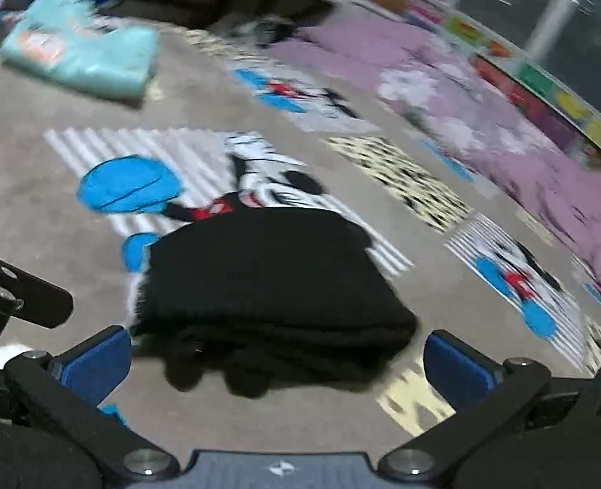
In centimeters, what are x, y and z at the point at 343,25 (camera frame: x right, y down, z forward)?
(17.8, -87.3, 164.3)

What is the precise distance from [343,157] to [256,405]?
0.538m

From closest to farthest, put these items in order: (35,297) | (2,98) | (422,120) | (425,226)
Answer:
(35,297)
(2,98)
(425,226)
(422,120)

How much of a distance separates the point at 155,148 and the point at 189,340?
284mm

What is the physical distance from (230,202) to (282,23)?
1.523 metres

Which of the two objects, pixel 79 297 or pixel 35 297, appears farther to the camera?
pixel 79 297

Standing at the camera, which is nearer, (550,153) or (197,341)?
(197,341)

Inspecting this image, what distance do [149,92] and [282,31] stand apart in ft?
4.359

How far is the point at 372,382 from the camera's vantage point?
35.3 centimetres

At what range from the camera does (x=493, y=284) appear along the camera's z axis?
652 millimetres

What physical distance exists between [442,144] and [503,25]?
69.1 cm

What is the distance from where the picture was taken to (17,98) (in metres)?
0.394

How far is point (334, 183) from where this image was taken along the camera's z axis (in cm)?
63.5

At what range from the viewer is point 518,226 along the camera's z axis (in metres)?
1.044

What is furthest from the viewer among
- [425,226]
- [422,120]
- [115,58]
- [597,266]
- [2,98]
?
[422,120]

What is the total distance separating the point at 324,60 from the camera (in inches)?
56.76

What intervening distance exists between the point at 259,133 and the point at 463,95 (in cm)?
101.8

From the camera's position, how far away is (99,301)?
0.275 meters

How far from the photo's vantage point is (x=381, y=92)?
1.350 meters

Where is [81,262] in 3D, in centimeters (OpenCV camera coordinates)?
(-15.4, 1.4, 29.1)

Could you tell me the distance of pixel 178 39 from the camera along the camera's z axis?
0.854m

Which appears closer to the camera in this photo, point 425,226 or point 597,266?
point 425,226

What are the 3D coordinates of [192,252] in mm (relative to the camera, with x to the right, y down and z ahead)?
(-69, 5, 283)
